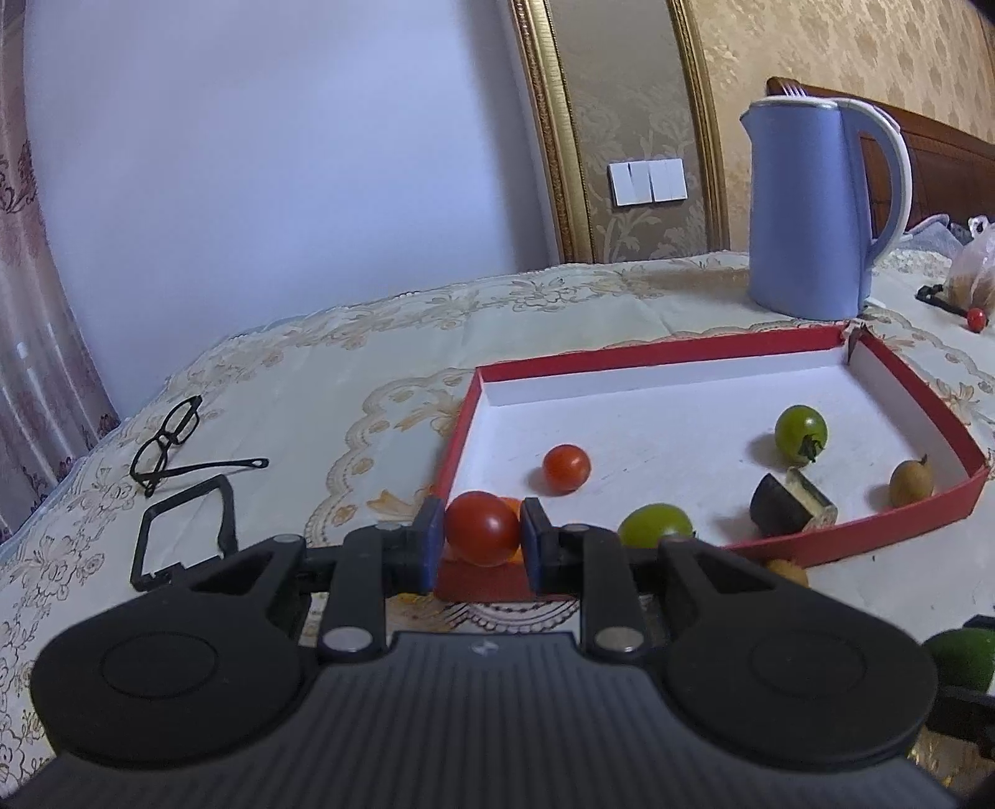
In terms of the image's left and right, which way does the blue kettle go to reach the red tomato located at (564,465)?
left
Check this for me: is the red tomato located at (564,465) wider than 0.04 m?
no
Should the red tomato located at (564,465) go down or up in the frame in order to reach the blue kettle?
up
